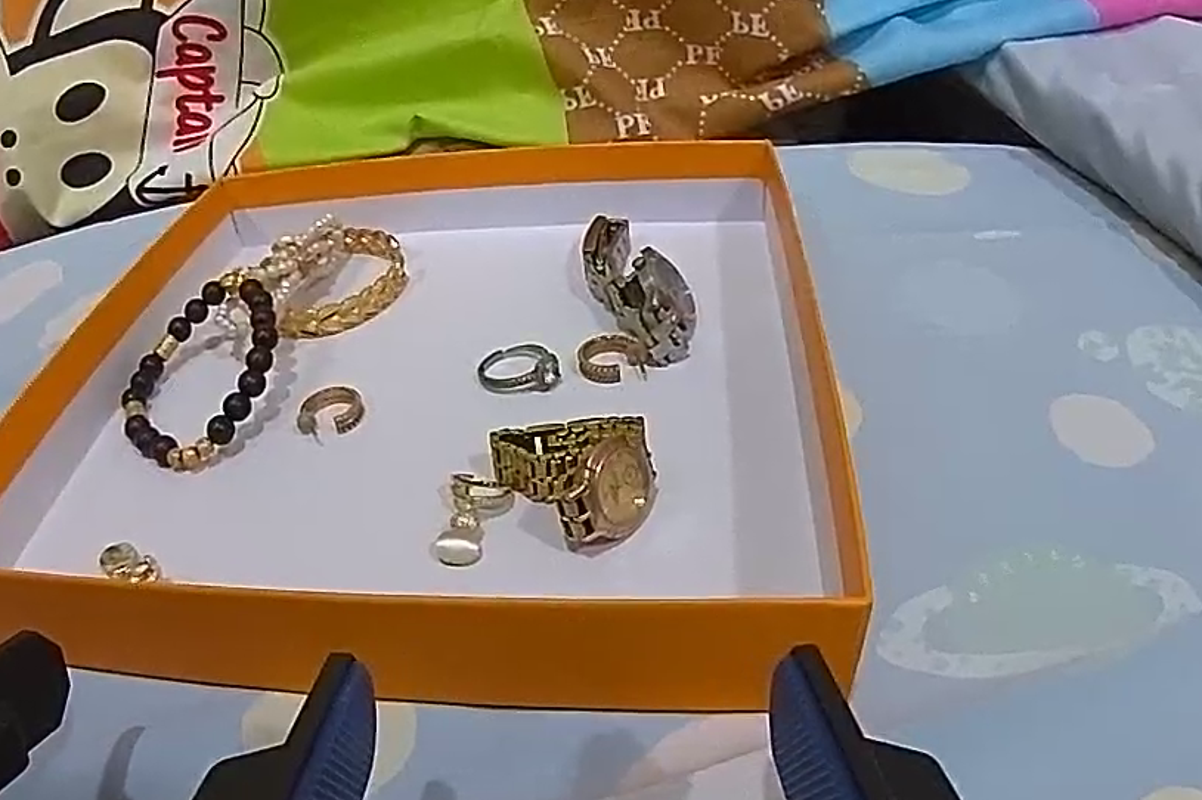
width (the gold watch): 3 cm
